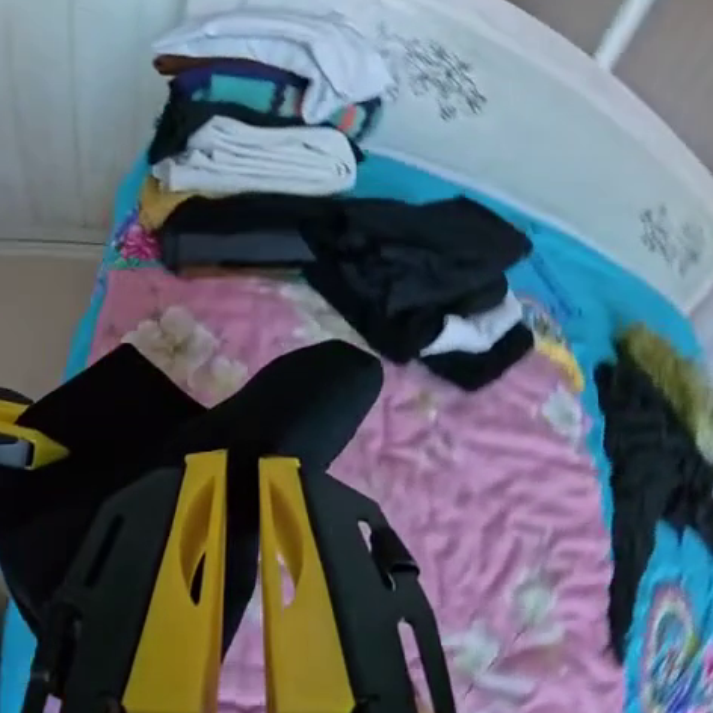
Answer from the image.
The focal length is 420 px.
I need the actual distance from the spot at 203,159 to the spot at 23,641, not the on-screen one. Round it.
Approx. 25 in.

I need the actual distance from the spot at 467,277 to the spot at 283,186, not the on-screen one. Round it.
Approx. 11 in.

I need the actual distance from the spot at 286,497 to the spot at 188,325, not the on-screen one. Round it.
Approx. 18 in.

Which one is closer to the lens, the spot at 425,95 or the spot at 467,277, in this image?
The spot at 467,277.

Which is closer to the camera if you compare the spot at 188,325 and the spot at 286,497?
The spot at 286,497.

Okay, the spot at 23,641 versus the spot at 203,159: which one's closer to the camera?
The spot at 23,641.

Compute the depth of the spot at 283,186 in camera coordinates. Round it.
Approx. 24 in.

